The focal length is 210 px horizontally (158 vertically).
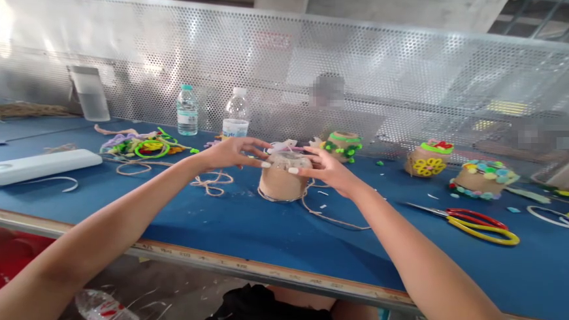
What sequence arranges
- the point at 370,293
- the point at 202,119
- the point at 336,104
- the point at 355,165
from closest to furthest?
the point at 370,293 < the point at 355,165 < the point at 202,119 < the point at 336,104

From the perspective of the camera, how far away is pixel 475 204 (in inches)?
21.39

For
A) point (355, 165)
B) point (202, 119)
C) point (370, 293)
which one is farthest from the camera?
point (202, 119)

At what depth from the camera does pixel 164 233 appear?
272 millimetres

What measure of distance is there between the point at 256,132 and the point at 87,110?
626mm

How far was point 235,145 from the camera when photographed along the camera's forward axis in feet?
1.135

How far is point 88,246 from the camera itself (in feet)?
0.703

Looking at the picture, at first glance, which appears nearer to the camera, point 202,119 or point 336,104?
point 202,119

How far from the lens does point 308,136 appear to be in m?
0.839

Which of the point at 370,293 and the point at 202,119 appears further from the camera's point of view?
the point at 202,119

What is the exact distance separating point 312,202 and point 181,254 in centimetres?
25.4

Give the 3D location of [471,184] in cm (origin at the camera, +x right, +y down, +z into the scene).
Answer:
(47.9, 8.4, 56.0)

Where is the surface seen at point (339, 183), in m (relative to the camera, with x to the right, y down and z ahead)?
(0.085, 0.049, 0.329)

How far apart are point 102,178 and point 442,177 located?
908 mm

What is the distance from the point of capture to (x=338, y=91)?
4.228ft

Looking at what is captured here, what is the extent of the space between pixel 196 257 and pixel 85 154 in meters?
0.400

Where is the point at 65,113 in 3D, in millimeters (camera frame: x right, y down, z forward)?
(-819, -233, 730)

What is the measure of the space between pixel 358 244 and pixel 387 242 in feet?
0.163

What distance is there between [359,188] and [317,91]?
1.119 metres

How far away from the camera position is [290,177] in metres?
0.357

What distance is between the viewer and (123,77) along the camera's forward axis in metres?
0.736

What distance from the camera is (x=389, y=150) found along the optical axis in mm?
899
